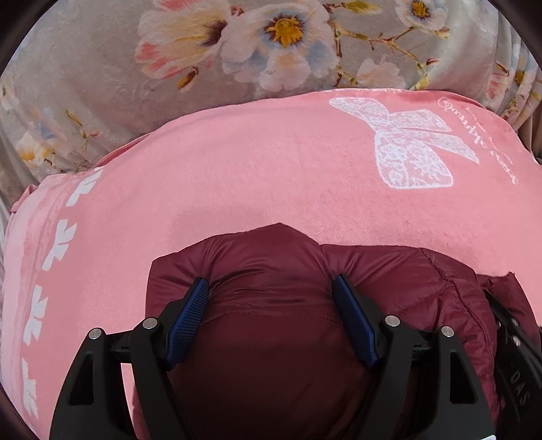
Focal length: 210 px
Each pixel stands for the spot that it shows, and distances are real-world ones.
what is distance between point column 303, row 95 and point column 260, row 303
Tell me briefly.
About 0.389 m apart.
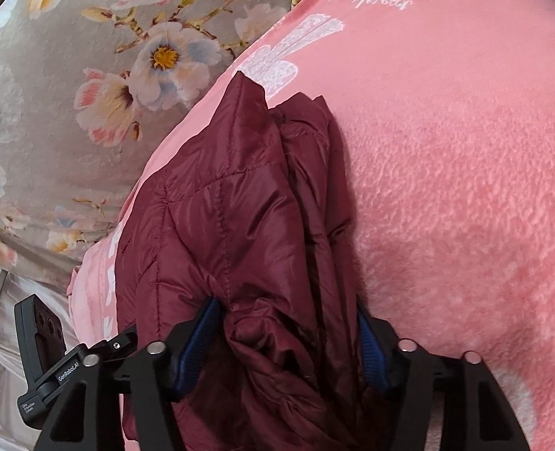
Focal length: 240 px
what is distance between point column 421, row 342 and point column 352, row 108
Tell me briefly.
About 0.172 m apart.
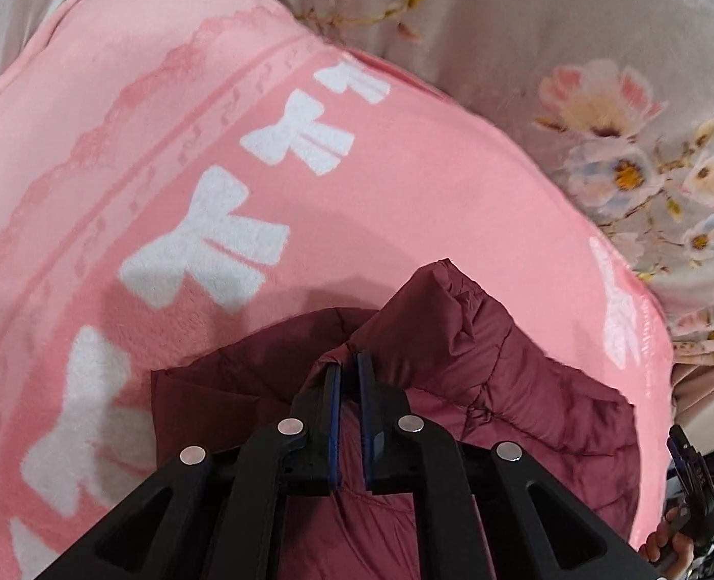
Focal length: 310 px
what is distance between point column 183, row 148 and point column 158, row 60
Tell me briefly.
About 0.116 m apart.
